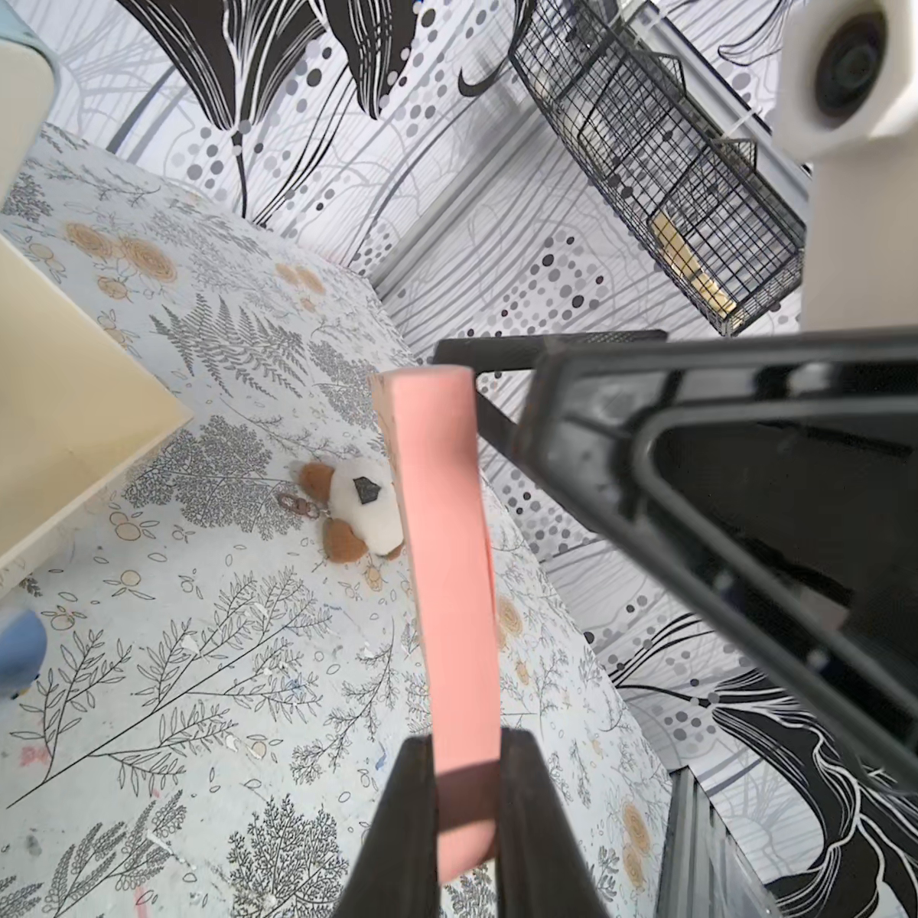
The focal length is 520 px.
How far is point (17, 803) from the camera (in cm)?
17.4
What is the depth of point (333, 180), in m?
0.60
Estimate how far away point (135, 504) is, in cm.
26.9
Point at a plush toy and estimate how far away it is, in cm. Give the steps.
Pixel: (352, 489)
Endpoints: (344, 461), (358, 558)
Size in pixels = √((358 − 344)² + (558 − 461)²) = 98 px
Actual size ≈ 6.7 cm
Depth = focal length × actual size / size in pixels = 520 × 6.7 / 98 = 35.6 cm
